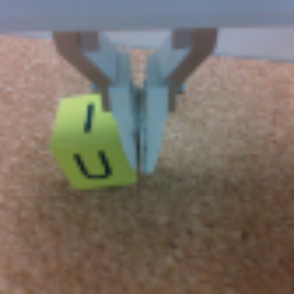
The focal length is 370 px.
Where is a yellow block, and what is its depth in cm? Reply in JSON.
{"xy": [85, 141], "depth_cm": 16.3}
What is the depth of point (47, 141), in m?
0.220
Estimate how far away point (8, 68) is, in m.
0.269
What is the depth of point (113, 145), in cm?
16.5
